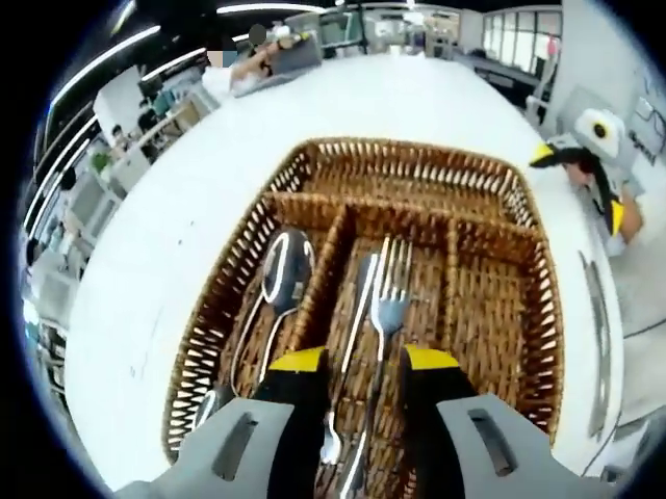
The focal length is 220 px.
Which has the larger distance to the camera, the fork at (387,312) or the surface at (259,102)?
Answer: The surface at (259,102) sits farther back.
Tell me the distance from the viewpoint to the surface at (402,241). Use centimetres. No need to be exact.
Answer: Somewhere near 19 centimetres.
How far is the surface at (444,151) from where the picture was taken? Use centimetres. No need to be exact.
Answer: I'd estimate 20 centimetres.
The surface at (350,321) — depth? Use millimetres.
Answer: About 160 millimetres.
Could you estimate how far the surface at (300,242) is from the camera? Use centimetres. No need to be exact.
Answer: Around 17 centimetres.
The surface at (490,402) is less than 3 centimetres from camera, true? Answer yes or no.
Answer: No
